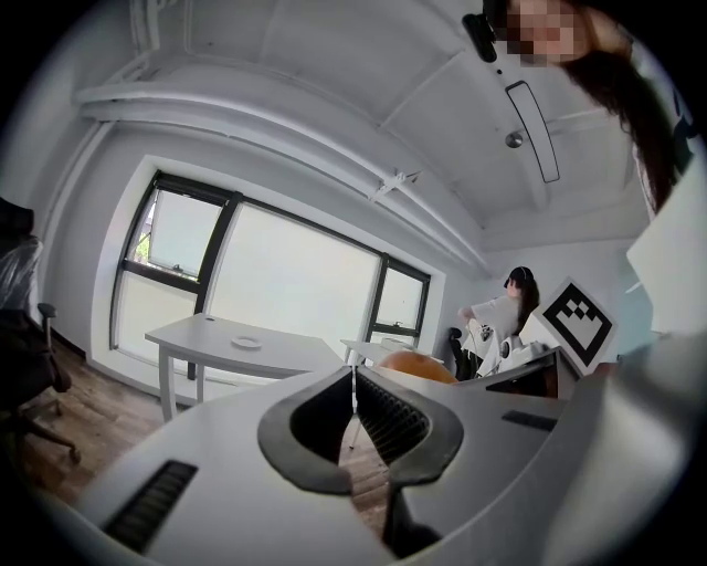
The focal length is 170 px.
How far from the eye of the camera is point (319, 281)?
5.399 ft

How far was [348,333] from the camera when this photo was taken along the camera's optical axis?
178.8 centimetres

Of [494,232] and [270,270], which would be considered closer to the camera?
[270,270]

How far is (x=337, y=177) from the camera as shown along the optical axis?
1147 millimetres

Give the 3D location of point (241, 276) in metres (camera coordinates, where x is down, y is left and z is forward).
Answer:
(-0.057, 0.984, 1.295)

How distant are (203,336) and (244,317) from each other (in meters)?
0.787

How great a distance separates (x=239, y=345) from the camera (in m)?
0.639

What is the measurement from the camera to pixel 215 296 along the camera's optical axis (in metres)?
1.187

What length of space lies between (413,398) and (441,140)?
8.403ft

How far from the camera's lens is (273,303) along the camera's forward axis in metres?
1.426

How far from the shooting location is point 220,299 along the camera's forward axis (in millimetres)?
1205

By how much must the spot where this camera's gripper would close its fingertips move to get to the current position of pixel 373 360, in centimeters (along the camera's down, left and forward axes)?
(46.3, -12.4, 93.5)

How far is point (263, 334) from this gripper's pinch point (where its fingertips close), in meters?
1.029

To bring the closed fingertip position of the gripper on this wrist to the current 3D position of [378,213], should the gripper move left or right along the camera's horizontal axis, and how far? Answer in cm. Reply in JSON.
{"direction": "right", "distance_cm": 23.3}

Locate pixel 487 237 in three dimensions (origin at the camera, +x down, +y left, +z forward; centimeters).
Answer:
(-85.2, -245.2, 252.3)

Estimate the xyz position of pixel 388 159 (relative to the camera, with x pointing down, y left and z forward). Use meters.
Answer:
(-1.360, -0.375, 1.564)

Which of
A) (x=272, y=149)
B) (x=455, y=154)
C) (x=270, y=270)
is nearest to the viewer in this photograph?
(x=272, y=149)

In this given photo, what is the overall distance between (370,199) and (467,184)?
194.2 cm

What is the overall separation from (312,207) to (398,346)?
1.374 m

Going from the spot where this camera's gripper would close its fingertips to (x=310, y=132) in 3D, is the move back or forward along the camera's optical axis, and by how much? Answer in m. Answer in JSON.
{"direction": "forward", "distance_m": 0.657}

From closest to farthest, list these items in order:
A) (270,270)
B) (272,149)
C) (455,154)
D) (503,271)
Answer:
(272,149), (270,270), (455,154), (503,271)

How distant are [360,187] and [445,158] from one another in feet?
5.261

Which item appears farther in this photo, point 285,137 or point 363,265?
point 363,265

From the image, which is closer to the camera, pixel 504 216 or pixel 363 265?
pixel 363 265

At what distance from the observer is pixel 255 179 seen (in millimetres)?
1037

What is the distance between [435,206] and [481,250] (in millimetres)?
2062

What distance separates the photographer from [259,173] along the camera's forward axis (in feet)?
3.431
